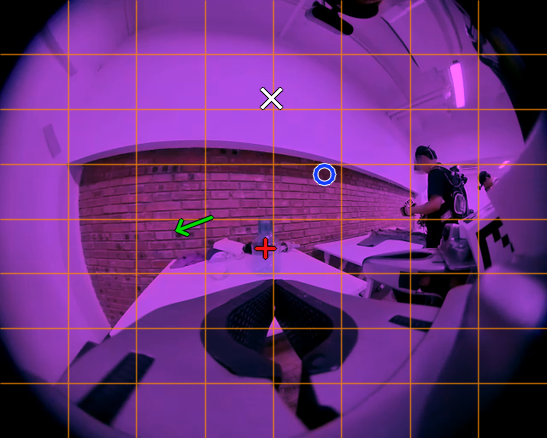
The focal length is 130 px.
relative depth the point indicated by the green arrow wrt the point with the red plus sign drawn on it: 15.3 cm
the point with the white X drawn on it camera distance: 70.8 cm
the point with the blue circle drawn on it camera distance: 106.0 cm
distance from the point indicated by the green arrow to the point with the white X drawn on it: 105.7 cm
